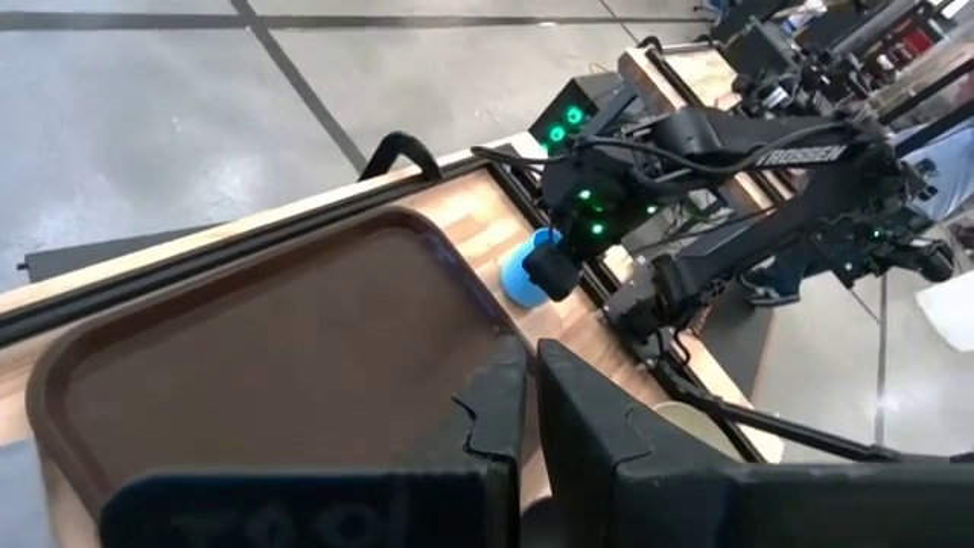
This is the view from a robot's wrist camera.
From the tips of the fingers, how far forward along the approach axis is the tray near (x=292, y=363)? Roughly is fine. Use a full sentence.
In the pointing direction, the distance still to close between the jaws and the tray is 338 millimetres.
which way to nudge the arm for the tray, left or right
Use a full sentence.
Relative to the end effector, the tray falls on the left.
